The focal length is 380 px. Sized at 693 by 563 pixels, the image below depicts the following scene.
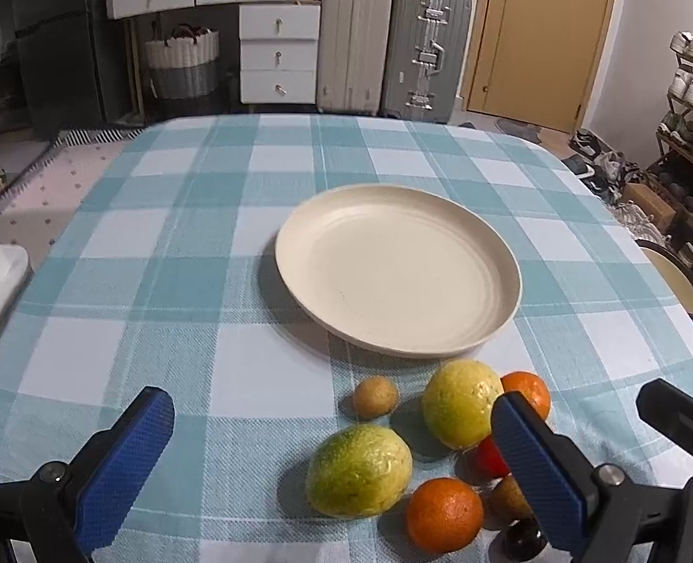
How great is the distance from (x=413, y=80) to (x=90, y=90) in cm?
199.4

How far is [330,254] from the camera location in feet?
1.17

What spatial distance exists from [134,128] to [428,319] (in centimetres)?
227.8

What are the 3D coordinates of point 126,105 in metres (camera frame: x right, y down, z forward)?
(-1.468, -1.188, 2.064)

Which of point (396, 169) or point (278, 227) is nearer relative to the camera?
point (278, 227)

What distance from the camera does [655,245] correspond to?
33.15 inches

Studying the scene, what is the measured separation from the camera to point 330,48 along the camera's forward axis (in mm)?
1787

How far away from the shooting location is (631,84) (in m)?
1.84

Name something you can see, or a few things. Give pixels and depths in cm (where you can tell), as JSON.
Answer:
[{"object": "yellow-green fruit", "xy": [360, 471], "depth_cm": 17.4}, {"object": "checked tablecloth", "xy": [143, 288], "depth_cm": 30.7}, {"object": "yellow fruit", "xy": [461, 404], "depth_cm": 21.0}, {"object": "cream plate", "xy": [491, 320]}]

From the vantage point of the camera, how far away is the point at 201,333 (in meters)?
0.28

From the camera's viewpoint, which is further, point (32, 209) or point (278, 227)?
point (32, 209)

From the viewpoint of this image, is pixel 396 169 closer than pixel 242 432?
No

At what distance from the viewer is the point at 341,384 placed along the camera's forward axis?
10.40 inches

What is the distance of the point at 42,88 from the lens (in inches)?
68.05

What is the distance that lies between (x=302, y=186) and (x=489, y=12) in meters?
2.44

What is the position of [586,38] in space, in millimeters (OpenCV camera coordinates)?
(1757, -1746, 1942)

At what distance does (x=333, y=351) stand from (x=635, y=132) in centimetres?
276.5

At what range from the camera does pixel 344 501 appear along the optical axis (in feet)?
0.56
